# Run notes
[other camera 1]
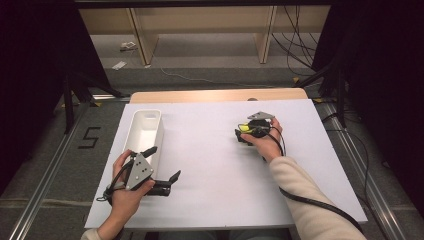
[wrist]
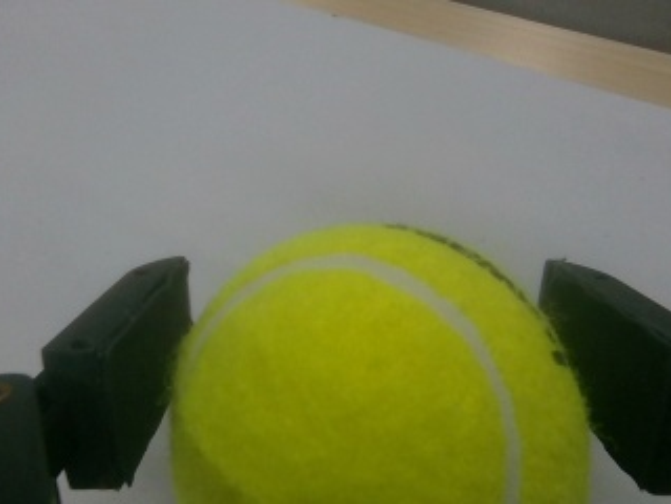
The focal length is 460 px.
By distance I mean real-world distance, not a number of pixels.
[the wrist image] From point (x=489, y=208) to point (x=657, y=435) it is 10.4cm.
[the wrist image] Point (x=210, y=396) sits 6.1cm from the camera.
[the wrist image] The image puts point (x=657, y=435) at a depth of 6.6cm.
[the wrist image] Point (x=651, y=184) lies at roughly 17.3cm from the camera.
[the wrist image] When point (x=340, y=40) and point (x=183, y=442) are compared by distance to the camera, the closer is point (x=183, y=442).
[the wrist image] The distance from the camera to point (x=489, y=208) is 16.1cm.
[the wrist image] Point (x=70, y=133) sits 17.6cm from the camera.
